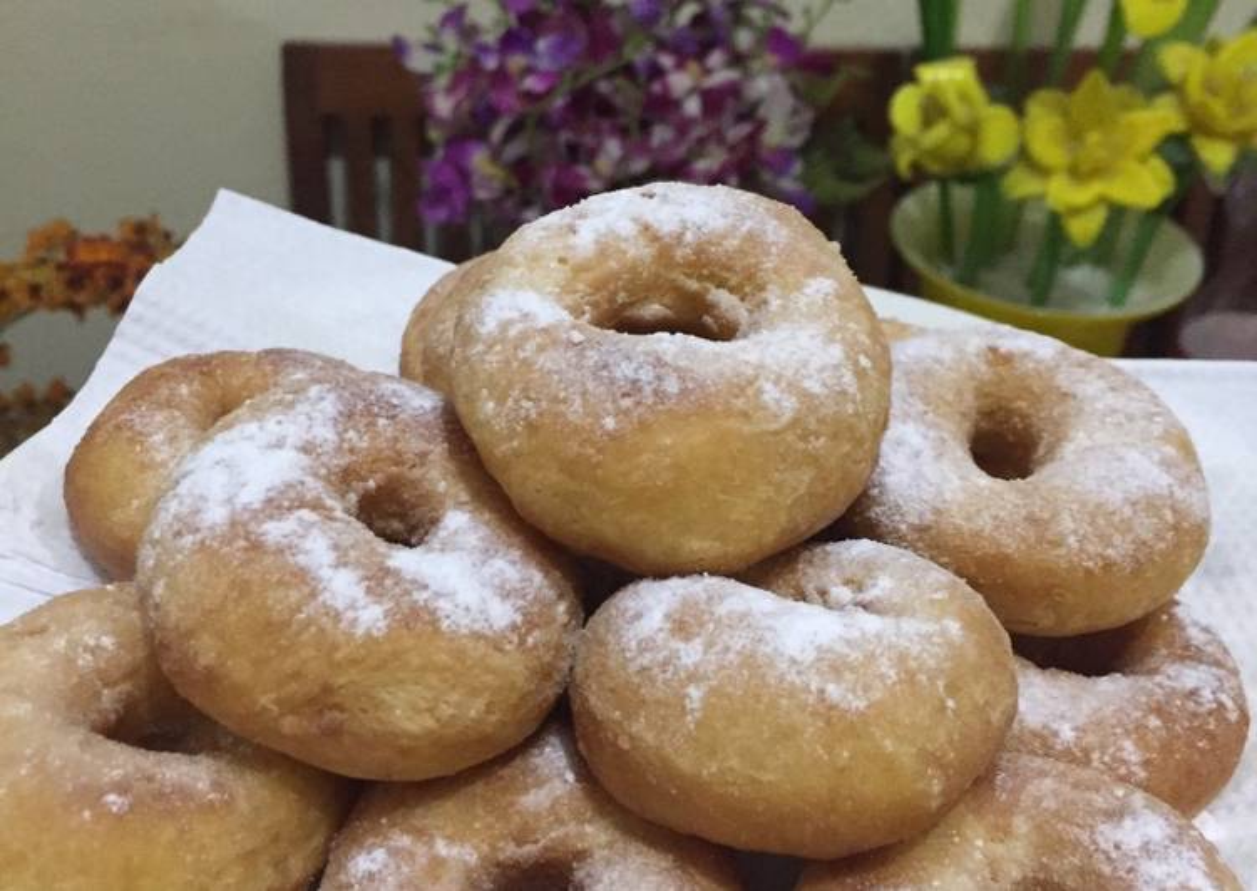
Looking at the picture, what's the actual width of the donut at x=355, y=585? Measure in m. 0.081
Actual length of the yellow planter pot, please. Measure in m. 0.117
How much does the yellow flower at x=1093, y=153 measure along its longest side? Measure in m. 0.066
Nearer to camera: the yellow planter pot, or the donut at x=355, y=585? donut
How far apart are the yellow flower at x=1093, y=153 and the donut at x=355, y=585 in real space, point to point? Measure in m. 0.389
